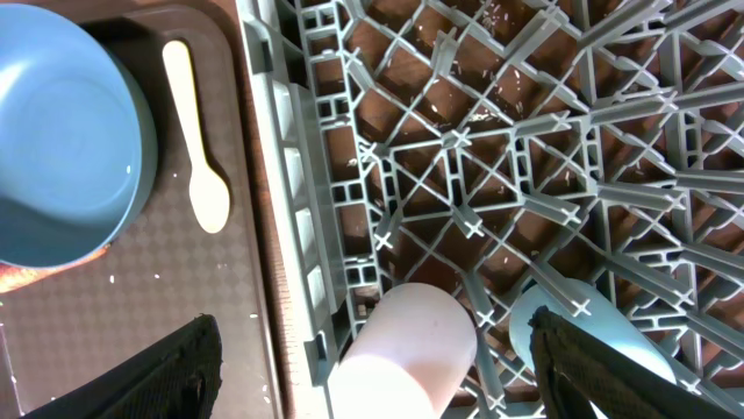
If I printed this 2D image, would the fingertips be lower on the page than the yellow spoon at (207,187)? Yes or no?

Yes.

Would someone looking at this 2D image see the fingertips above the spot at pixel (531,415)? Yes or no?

Yes.

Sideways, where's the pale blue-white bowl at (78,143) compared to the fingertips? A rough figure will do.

26 cm to the left.

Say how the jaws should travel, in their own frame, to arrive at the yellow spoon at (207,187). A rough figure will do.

14 cm to the left, 5 cm down and 23 cm forward.

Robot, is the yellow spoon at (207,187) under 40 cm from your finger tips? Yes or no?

Yes.

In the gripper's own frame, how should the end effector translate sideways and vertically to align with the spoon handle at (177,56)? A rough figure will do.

16 cm to the left and 6 cm up.

